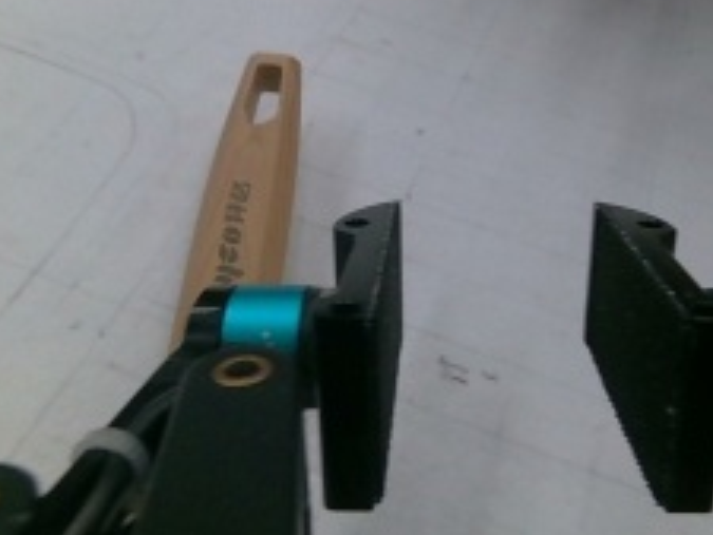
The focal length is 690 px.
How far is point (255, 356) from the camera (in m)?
0.072
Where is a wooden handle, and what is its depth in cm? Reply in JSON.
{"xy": [242, 232], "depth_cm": 16.9}
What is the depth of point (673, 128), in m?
0.244
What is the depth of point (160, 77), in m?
0.227
